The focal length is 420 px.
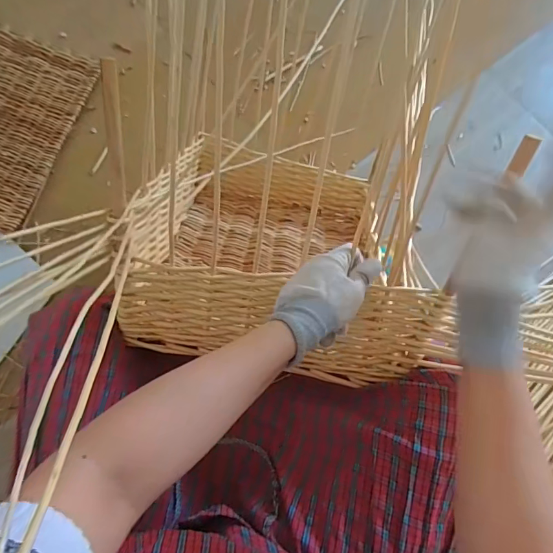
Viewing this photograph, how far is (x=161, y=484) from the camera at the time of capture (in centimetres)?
30.7

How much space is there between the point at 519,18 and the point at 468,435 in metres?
1.282

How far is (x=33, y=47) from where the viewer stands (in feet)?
3.389

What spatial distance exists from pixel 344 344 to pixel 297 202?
1.585 ft

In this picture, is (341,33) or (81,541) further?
(341,33)

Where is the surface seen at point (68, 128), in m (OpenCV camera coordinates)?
(-0.489, -0.344, 0.993)

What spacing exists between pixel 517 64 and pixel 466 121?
0.248 m

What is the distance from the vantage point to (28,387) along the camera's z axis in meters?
0.493

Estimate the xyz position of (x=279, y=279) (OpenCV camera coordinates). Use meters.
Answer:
(0.003, 0.006, 0.502)

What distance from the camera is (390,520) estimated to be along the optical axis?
456mm

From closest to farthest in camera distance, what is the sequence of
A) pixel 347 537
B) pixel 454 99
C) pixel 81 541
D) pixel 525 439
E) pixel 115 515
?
pixel 81 541 → pixel 115 515 → pixel 525 439 → pixel 347 537 → pixel 454 99

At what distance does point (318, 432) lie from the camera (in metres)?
0.562

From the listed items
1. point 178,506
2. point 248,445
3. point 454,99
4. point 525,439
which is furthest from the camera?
point 454,99

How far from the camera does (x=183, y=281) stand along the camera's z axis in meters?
0.514

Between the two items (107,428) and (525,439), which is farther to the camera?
(525,439)

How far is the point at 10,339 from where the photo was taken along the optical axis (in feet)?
2.735

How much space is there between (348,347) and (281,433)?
0.522ft

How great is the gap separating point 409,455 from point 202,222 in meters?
0.577

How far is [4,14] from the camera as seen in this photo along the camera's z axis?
1027mm

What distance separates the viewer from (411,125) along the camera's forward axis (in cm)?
92.7

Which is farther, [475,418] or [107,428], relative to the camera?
[475,418]

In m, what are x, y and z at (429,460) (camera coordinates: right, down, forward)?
(0.168, 0.204, 0.464)

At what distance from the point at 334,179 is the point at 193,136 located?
310 millimetres
